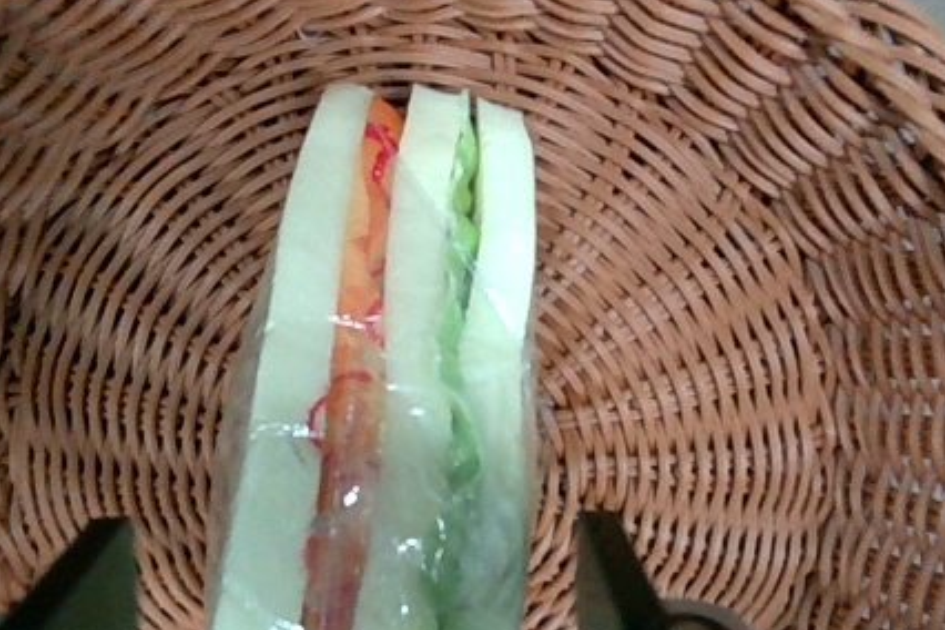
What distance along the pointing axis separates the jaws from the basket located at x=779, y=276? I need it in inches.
2.3 in
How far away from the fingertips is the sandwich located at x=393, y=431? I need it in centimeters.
3.4 cm
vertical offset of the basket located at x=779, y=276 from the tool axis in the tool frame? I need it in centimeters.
4.0 cm up
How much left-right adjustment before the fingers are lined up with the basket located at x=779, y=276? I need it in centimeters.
8.8 cm right
